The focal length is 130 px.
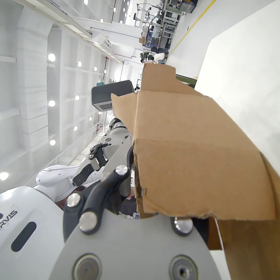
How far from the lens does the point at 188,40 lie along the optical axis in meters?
2.65

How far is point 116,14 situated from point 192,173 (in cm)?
816.5

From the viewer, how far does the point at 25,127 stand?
12.279 ft

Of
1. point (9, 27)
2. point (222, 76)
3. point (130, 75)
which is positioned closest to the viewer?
point (222, 76)

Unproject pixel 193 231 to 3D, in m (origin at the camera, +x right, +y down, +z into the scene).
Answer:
(0.024, 0.042, 0.057)

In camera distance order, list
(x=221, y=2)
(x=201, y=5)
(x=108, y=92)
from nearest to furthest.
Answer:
1. (x=108, y=92)
2. (x=221, y=2)
3. (x=201, y=5)

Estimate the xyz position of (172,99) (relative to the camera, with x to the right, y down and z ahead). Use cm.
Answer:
(3.0, -3.9, 11.7)

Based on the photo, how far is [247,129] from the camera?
26.1 cm

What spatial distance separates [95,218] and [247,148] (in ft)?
0.33

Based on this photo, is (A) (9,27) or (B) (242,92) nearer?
(B) (242,92)

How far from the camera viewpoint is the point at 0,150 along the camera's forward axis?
3.27m

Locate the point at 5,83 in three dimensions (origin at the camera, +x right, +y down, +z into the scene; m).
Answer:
(-3.573, -1.472, 3.022)

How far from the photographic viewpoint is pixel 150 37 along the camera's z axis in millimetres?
4981

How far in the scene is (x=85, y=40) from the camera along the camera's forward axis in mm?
5291

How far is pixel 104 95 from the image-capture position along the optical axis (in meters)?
0.19

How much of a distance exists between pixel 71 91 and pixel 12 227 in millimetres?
6023

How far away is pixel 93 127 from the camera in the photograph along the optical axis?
271.45 inches

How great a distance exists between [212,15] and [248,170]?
8.722 feet

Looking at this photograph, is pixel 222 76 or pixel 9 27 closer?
pixel 222 76

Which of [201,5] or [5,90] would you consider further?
[5,90]

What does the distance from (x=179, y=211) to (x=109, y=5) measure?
8.35 m

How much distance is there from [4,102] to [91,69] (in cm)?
412.0

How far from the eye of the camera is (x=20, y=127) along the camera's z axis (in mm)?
3696
